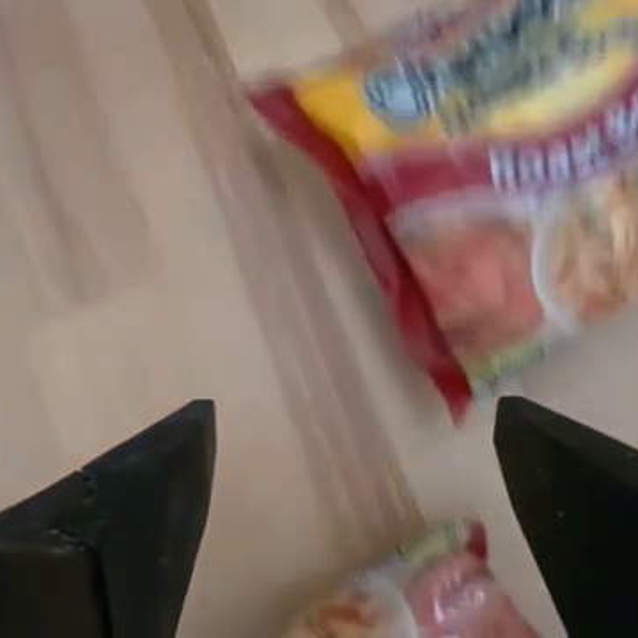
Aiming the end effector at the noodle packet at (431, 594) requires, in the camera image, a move down.
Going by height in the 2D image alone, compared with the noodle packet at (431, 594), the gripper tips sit higher.
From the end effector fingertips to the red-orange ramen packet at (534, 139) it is 0.107 m.
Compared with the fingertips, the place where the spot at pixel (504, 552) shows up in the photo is lower.
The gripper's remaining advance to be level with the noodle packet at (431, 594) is 0.015 m.
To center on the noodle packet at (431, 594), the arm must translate right.
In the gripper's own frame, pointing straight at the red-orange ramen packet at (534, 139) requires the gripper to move up.
